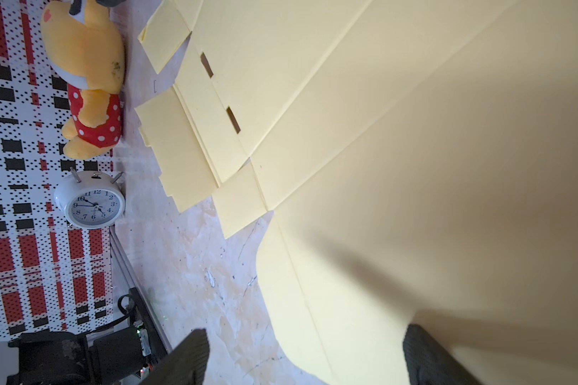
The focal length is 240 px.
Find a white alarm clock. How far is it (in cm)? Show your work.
Location: (89, 199)
Edges: (87, 228), (92, 170)
Span in pixels = √((92 − 87)² + (228 − 170)²) = 58 px
Physical span ≈ 9.4 cm
Distance from the camera = focal length × physical span ÷ span in pixels = 240 × 9.4 ÷ 58 = 38.9 cm
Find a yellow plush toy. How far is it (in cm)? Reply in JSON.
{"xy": [80, 34], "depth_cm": 28.8}
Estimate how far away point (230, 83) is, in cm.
16.5
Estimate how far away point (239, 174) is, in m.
0.170
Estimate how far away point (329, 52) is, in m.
0.109
